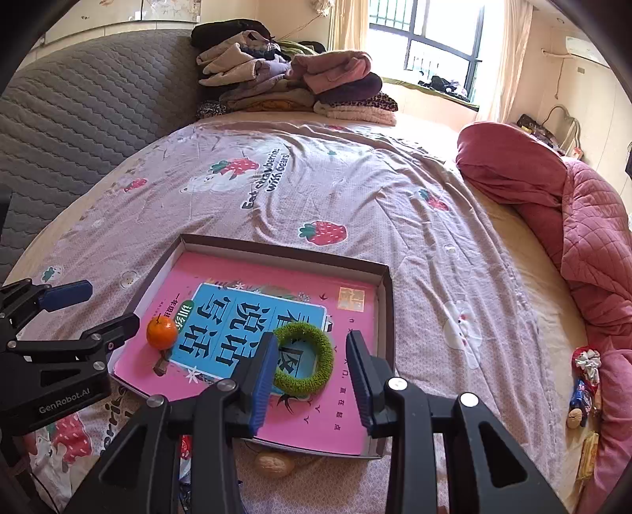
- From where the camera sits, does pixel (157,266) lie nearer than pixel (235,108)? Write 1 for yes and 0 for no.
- 1
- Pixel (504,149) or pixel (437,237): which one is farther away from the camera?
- From the camera's viewpoint, the farther of pixel (504,149) and pixel (437,237) is pixel (504,149).
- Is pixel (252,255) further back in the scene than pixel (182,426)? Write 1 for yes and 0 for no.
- 1
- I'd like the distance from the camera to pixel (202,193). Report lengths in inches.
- The range from the camera to pixel (202,193) is 16.8 inches.
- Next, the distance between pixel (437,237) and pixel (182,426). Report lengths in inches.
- The segment joining pixel (437,237) and pixel (182,426) has a length of 17.2 inches.
